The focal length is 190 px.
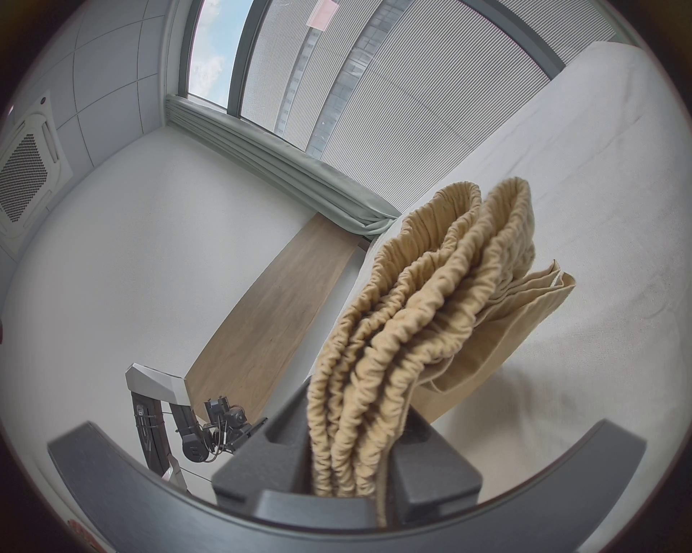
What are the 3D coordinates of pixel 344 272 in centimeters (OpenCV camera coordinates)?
(-0.4, -3.2, 123.8)

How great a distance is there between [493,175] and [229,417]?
3.019ft

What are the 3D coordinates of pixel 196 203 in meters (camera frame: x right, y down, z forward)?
(-1.018, -0.509, 1.017)

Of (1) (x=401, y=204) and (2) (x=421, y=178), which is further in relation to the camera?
(1) (x=401, y=204)

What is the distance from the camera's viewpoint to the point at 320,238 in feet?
4.169

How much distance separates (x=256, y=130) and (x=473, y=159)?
1373mm

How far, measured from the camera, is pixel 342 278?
1.212m

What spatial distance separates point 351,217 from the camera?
1.251 metres

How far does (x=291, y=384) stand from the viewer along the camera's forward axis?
32.79 inches

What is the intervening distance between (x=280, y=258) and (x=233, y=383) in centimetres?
73.0

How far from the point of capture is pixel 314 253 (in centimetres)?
120.3

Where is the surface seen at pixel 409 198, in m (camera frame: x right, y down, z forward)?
(0.431, -0.530, 1.153)

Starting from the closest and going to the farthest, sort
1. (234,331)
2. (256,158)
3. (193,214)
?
(234,331), (193,214), (256,158)

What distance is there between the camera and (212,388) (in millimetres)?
673

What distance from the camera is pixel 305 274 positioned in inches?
43.97

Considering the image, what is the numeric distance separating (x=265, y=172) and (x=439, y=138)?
1.179 metres

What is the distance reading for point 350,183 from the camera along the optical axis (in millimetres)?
1161

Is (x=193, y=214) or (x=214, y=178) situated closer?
(x=193, y=214)

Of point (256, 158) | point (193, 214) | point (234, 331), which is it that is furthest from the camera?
point (256, 158)

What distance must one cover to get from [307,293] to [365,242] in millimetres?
627

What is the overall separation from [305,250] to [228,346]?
0.720 metres

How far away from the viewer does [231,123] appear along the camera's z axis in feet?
3.295
